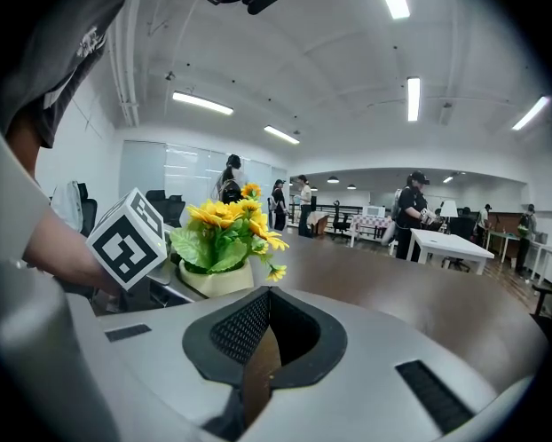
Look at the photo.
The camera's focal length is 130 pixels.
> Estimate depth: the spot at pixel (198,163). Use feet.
10.6 feet.
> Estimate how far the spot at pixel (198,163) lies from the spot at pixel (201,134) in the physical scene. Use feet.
2.8 feet.
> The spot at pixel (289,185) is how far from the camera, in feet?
18.7 feet.
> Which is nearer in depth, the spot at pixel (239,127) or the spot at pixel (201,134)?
The spot at pixel (201,134).
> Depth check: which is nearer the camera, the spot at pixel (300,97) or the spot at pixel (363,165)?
The spot at pixel (300,97).
